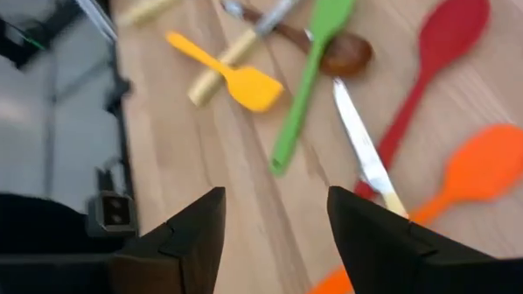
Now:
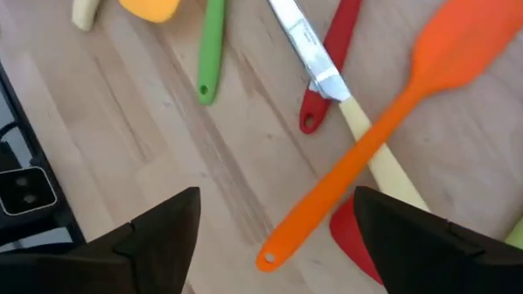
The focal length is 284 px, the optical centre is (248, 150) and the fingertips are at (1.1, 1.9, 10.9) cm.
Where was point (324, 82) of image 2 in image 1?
[373, 176]
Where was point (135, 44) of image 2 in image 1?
[231, 122]
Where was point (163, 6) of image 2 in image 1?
[262, 101]
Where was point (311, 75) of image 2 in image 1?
[363, 169]
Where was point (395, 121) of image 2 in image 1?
[429, 217]
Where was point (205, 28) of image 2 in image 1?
[286, 121]
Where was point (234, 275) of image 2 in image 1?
out of view
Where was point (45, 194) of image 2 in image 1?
[127, 218]
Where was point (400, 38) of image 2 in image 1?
[437, 156]
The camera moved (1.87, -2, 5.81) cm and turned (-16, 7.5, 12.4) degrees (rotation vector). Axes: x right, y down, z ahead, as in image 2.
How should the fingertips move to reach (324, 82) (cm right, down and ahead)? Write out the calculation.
In image 1: (373, 176)
Lens distortion: small
With the camera's turn undone = (373, 176) rotated by (16, -7.5, -12.4) degrees = (328, 74)
Shift in y = 74 - 82 = -8 px, too small to triangulate
Depth by eye: about 17.5 cm
Right of the camera = (x - centre x) * depth / focal length = (324 - 248) * 17.5 / 284 = 4.7 cm
Down from the camera = (y - centre y) * depth / focal length = (82 - 150) * 17.5 / 284 = -4.2 cm
Offset = (right, down, depth) - fingertips = (4.7, -4.2, 17.5) - (1.1, 1.9, 10.9) = (3.6, -6.1, 6.6) cm
Would closing now pinch that exact spot? no
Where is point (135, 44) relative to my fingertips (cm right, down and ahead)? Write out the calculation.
In image 1: (231, 122)
Lens distortion: small
With the camera's turn undone = (231, 122) rotated by (16, -7.5, -12.4) degrees = (175, 46)
Shift in x = 175 - 135 = 40 px
Pixels from centre = 175 - 248 = -73 px
Depth = (focal length * move right - pixels from centre * move ahead) / shift = (284 * 1.87 - (-73) * 5.81) / 40 = (531.08 - (-424.13)) / 40 = 955.21 / 40 = 23.9 cm
Right of the camera = (x - centre x) * depth / focal length = (135 - 248) * 23.9 / 284 = -9.5 cm
Down from the camera = (y - centre y) * depth / focal length = (44 - 150) * 23.9 / 284 = -8.9 cm
Offset = (right, down, depth) - fingertips = (-9.5, -8.9, 23.9) - (1.1, 1.9, 10.9) = (-10.6, -10.8, 13.0) cm
Would closing now pinch that exact spot? no
